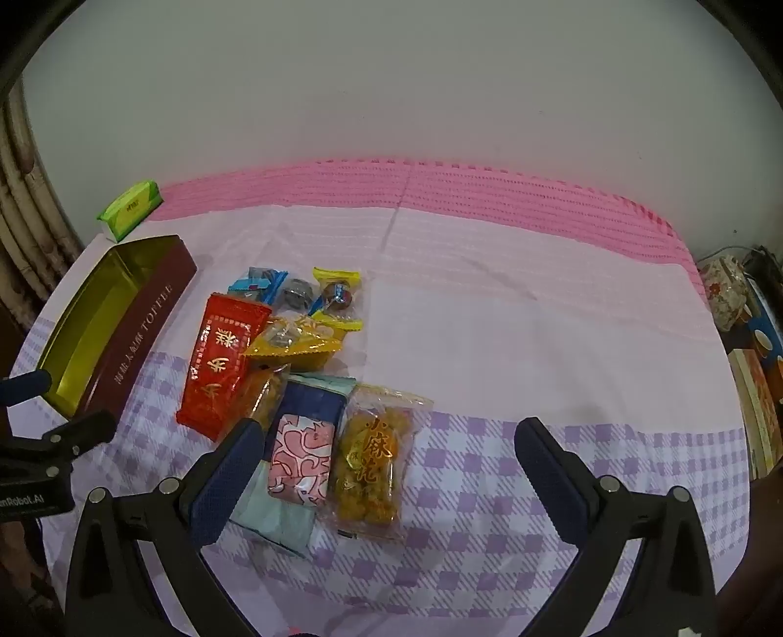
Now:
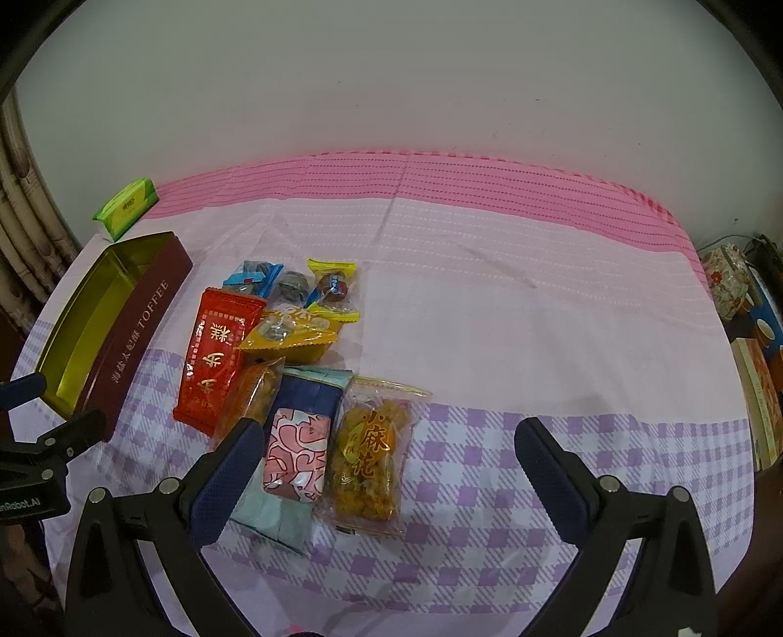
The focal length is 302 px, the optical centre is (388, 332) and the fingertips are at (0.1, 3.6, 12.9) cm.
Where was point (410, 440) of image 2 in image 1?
[411, 448]
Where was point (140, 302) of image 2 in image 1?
[144, 304]
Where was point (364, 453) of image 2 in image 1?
[367, 459]
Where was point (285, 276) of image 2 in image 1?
[290, 284]
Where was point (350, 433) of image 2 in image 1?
[354, 439]
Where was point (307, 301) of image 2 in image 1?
[311, 309]
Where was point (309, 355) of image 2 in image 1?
[313, 363]
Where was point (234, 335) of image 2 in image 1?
[239, 341]
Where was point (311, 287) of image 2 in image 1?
[316, 295]
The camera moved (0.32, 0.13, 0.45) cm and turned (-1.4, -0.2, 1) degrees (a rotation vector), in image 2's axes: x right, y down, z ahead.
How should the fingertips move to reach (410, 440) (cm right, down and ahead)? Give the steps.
Same point in image 1: (411, 448)
Lens distortion: small
With the camera's turn undone = (411, 448) rotated by (1.4, 0.2, -1) degrees = (414, 439)
Disparity in x = 414 - 410 = 4 px, too small to triangulate
Depth ~ 17.7 cm
Right of the camera ~ 1.3 cm
Down from the camera ~ 6.7 cm
Offset = (right, down, depth) - fingertips = (1.3, 6.7, 17.7) - (0.1, 3.6, 12.9) = (1.2, 3.1, 4.8) cm
Between the fingers? no
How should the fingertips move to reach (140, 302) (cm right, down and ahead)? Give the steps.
Same point in image 1: (144, 304)
Lens distortion: too large to triangulate
Depth ~ 21.7 cm
Right of the camera ~ -24.0 cm
Down from the camera ~ -2.9 cm
Offset = (right, down, depth) - fingertips = (-24.0, -2.9, 21.7) - (0.1, 3.6, 12.9) = (-24.1, -6.5, 8.8) cm
Between the fingers? no
